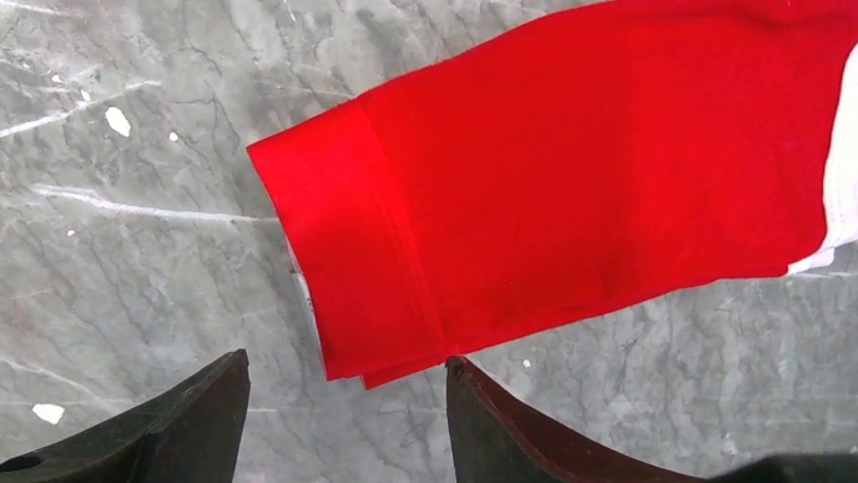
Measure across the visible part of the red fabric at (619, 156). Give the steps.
Real span ~ 18.1 cm
Edges: (291, 246), (837, 98)
Span in the image = sqrt((837 - 291)**2 + (246 - 98)**2) = 566 px
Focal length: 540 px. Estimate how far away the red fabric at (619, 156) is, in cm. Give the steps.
Depth = focal length * real span / span in the image = 540 * 18.1 / 566 = 17.3 cm
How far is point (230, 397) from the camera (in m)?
0.129
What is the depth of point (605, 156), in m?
0.167
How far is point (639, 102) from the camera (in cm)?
16.4
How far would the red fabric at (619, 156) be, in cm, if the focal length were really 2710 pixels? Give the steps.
Depth = focal length * real span / span in the image = 2710 * 18.1 / 566 = 86.7 cm
